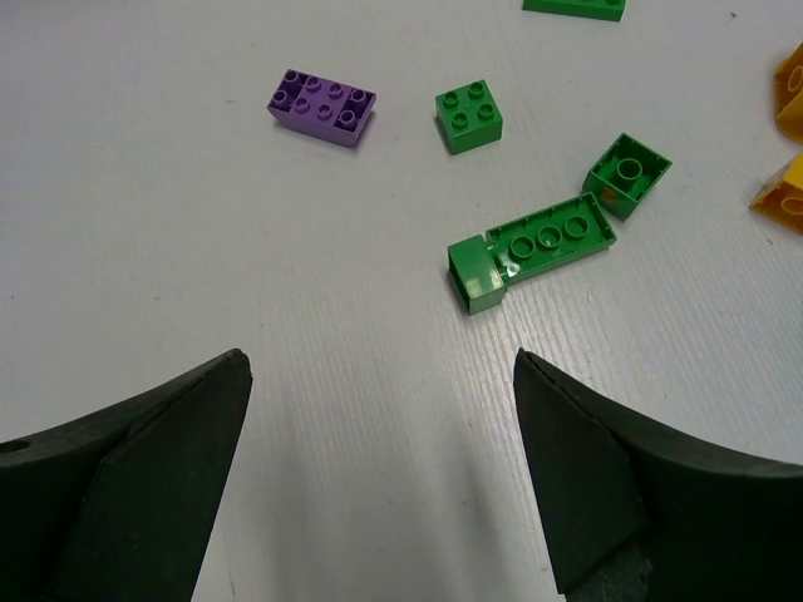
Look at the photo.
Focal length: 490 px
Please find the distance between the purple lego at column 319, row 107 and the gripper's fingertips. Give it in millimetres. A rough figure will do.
211 millimetres
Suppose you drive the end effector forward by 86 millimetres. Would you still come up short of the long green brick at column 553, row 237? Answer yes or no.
Yes
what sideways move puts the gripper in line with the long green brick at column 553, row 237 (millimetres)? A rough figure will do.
Right: 91 millimetres
